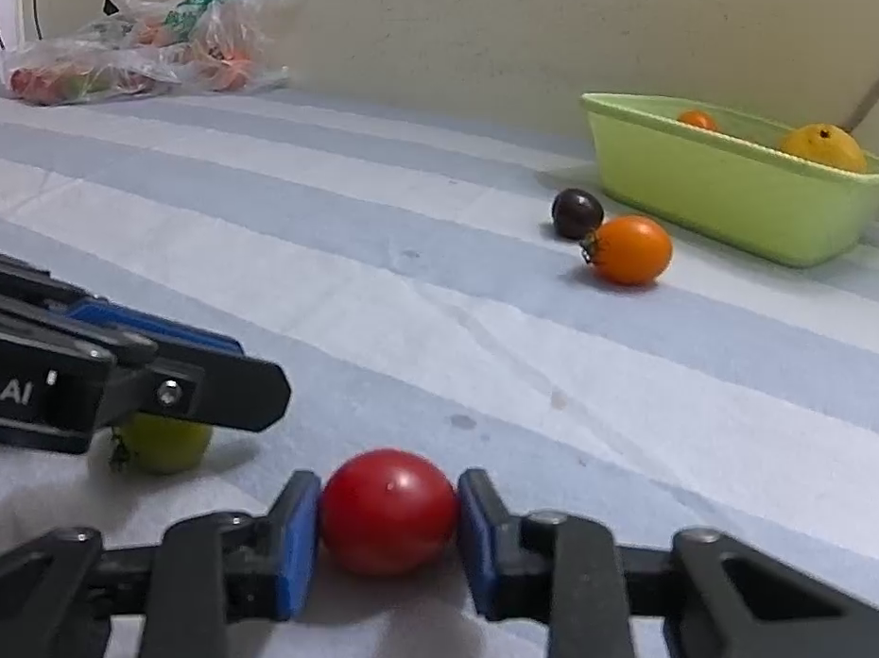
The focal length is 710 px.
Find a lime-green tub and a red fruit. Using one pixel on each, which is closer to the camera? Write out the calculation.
Lime-green tub: pixel (797, 211), depth ≈ 29.0 cm
Red fruit: pixel (387, 506), depth ≈ 13.0 cm
Depths: 13.0 < 29.0
Closer to the camera: red fruit
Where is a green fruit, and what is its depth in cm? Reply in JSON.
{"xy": [162, 447], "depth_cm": 17.0}
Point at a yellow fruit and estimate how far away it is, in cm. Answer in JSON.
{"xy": [823, 143], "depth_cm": 34.7}
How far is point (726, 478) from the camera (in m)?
0.18
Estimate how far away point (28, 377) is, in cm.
10.4
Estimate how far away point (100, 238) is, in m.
0.31
